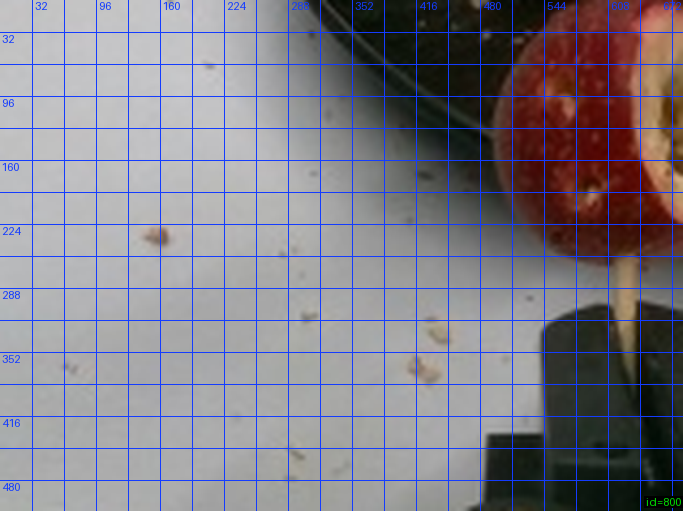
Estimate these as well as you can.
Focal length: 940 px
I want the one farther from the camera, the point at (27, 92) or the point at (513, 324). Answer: Probably the point at (27, 92).
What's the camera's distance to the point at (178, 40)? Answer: Approximately 21.2 cm.
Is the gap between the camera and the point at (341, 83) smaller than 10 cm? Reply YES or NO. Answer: NO
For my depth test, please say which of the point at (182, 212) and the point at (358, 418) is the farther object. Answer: That's the point at (182, 212).
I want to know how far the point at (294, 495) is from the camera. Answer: Close to 14.1 cm.
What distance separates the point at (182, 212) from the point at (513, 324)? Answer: Roughly 6.4 cm in a straight line.
